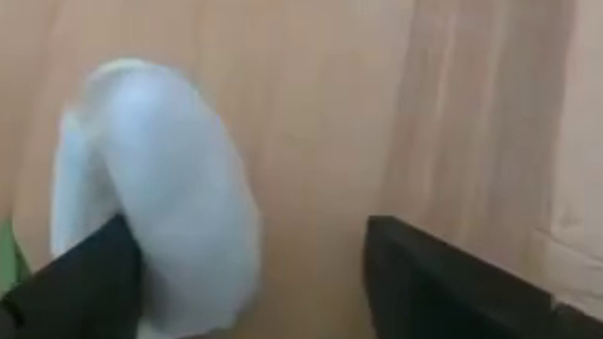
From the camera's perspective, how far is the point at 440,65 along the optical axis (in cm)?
12.2

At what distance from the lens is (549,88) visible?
0.392ft

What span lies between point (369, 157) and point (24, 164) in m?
0.069

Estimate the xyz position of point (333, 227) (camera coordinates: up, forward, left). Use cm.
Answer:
(-1.0, 12.1, -0.5)

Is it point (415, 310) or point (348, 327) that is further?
point (348, 327)

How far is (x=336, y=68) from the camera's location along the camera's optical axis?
125 millimetres

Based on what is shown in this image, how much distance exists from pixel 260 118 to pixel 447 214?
0.119 feet

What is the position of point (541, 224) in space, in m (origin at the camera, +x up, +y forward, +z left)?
(-0.009, 0.117, -0.038)

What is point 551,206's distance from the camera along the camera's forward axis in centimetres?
11.7

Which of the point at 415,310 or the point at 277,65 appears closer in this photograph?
the point at 415,310

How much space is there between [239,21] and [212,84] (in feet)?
0.044

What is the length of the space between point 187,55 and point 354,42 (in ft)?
0.105

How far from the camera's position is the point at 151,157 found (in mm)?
97

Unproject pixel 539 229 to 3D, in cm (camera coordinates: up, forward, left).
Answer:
(-0.9, 11.7, -3.7)

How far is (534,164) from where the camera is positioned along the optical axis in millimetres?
118

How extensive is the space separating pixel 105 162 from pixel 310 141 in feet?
0.128

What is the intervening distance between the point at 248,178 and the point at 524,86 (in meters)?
0.049

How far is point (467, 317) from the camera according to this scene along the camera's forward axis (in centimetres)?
7.7

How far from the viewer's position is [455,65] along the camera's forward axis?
122 mm

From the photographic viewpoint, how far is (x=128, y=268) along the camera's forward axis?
90mm
